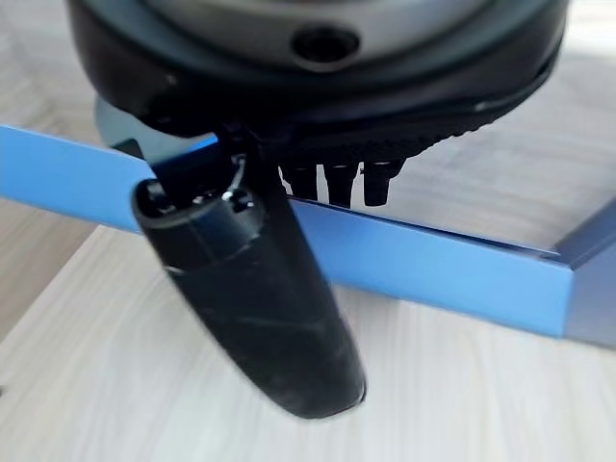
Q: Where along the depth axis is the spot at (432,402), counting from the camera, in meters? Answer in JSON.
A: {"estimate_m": 0.241}
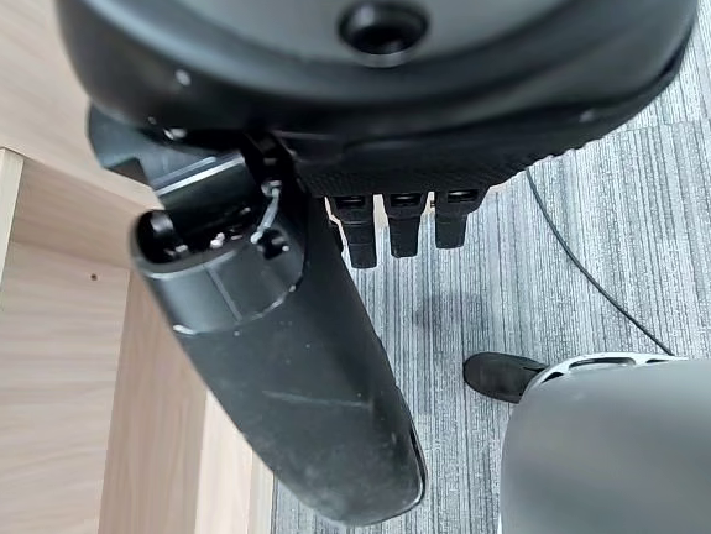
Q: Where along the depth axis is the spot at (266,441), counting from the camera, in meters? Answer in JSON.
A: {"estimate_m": 0.081}
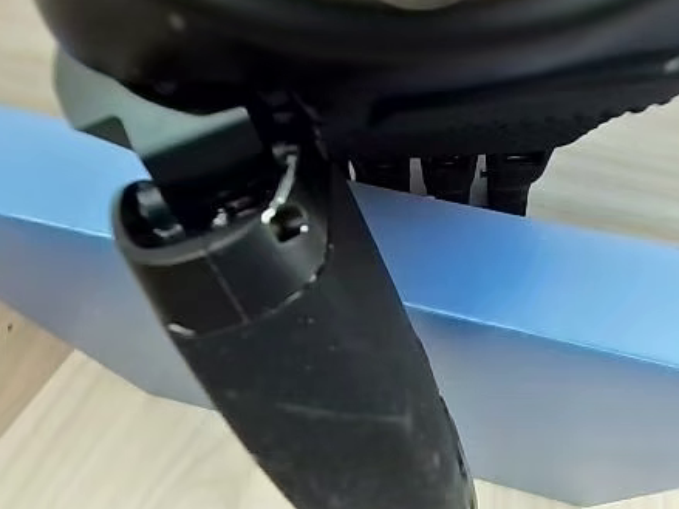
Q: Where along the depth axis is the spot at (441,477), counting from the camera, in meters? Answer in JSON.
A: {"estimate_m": 0.085}
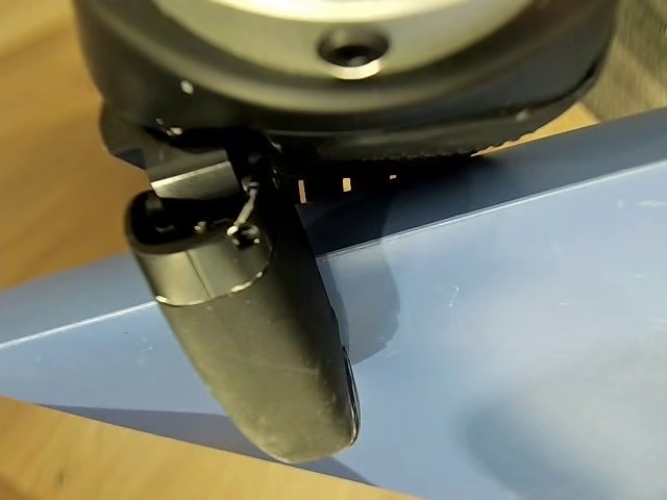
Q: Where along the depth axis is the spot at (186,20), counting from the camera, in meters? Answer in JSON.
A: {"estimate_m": 0.041}
